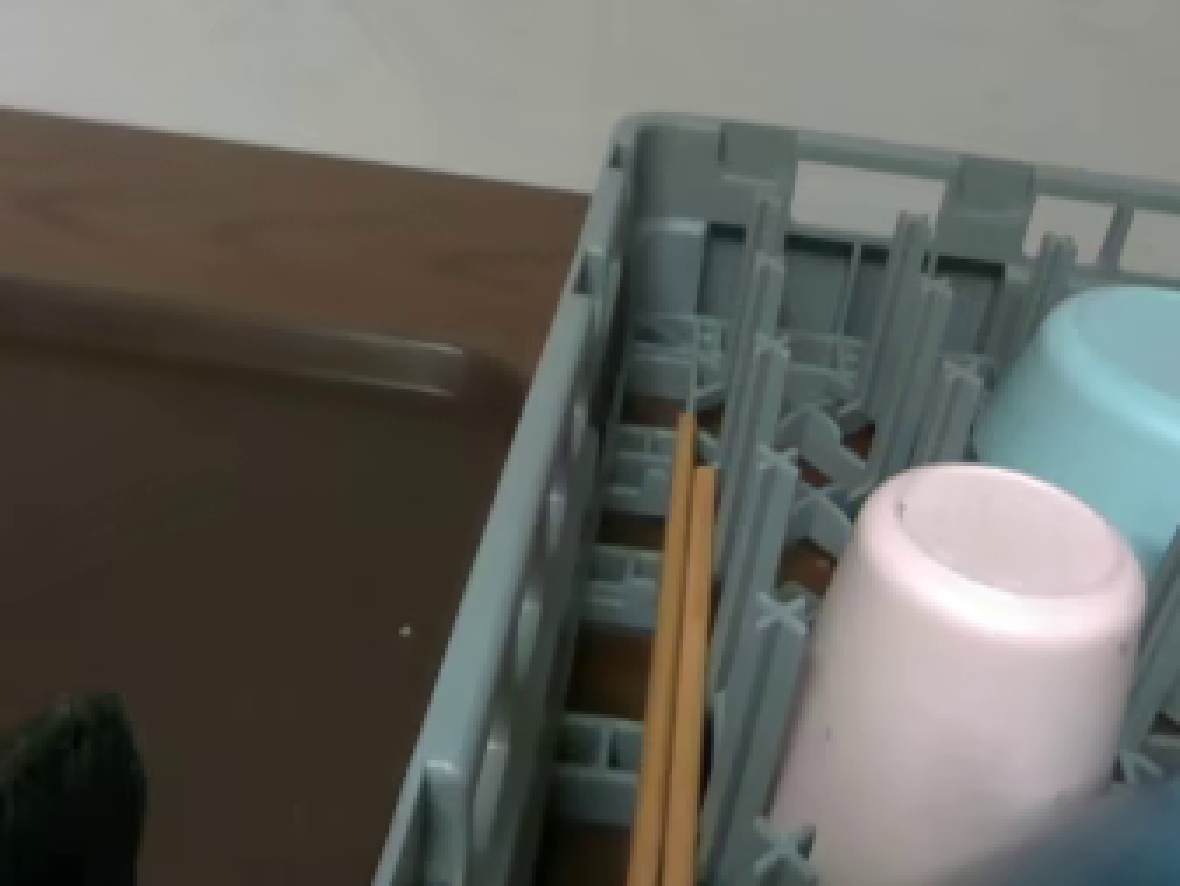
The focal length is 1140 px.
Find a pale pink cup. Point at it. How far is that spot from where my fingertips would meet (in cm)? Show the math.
Where the fingertips would meet: pixel (673, 783), depth: about 9.5 cm
Pale pink cup: pixel (954, 737), depth: about 21.0 cm
Ahead = object depth - fingertip depth = 21.0 - 9.5 = 11.5 cm
Right of the fingertips: about 5.2 cm
Down from the fingertips: about 3.4 cm
Straight-line distance = sqrt(ahead^2 + right^2 + down^2) = sqrt(11.5^2 + 5.2^2 + 3.4^2) = 13.1 cm
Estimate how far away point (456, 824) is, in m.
0.17
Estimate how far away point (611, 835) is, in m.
0.28
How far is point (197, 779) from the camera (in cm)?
27.8
